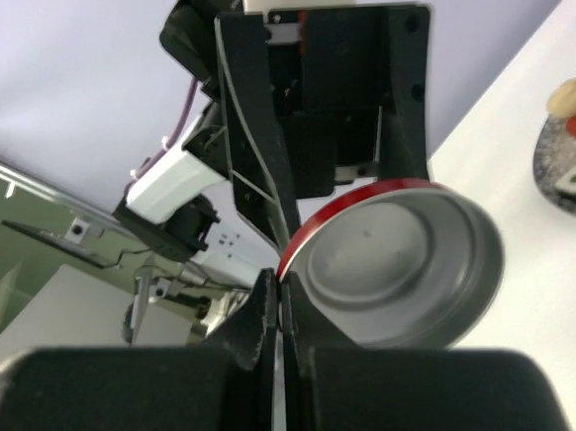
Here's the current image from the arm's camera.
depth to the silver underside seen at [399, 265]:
17.8 cm.
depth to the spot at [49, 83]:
77.9 cm.
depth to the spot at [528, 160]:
55.0 cm.
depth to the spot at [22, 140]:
84.3 cm.
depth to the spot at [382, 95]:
20.4 cm.
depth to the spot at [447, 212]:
15.7 cm.
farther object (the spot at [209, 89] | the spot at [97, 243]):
The spot at [97, 243].
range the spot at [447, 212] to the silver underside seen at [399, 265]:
3.5 cm.
